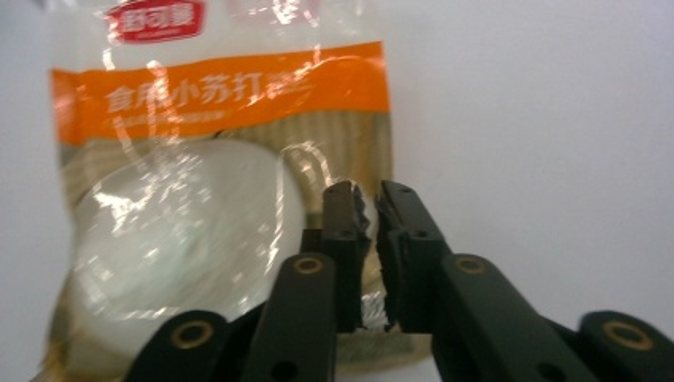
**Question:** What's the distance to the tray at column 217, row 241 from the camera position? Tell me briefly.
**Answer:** I can't tell, because I don't see any tray.

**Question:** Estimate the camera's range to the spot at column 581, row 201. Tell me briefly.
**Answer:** About 167 mm from the camera.

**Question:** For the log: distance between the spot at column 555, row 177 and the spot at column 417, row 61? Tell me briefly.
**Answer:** 101 mm

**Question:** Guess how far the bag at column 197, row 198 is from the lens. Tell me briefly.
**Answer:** That's 135 mm.

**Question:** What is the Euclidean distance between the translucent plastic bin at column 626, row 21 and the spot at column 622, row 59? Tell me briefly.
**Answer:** I can't find the translucent plastic bin in this picture.

